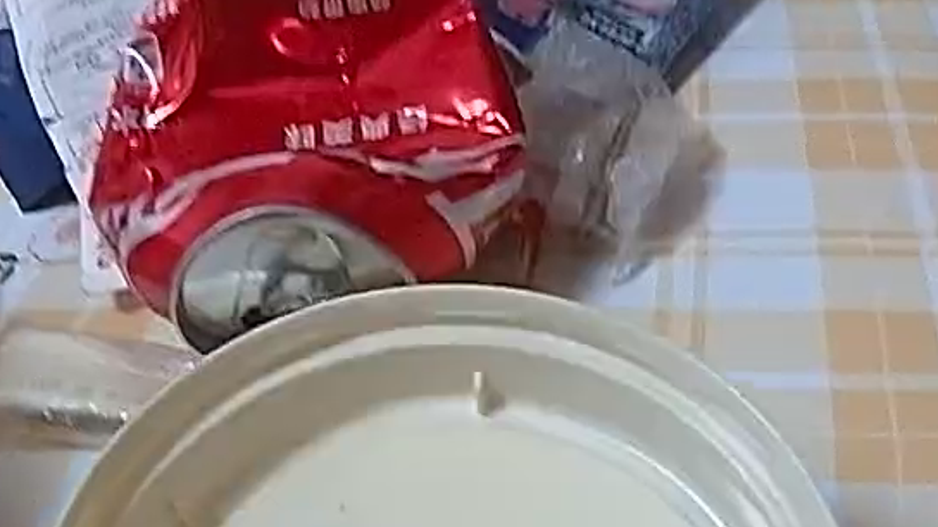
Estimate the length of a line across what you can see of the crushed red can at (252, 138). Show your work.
Real size ≈ 9.9 cm
Edge pixels: (90, 185), (505, 66)
Size in pixels = √((505 - 90)² + (185 - 66)²) = 432 px
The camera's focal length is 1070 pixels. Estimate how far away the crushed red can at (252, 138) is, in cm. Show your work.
Depth = focal length · real size / size in pixels = 1070 · 9.9 / 432 = 24.5 cm
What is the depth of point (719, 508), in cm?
11.3
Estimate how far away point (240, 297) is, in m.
0.20
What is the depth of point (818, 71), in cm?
29.3
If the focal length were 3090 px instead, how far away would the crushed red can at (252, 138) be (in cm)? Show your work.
Depth = focal length · real size / size in pixels = 3090 · 9.9 / 432 = 70.8 cm
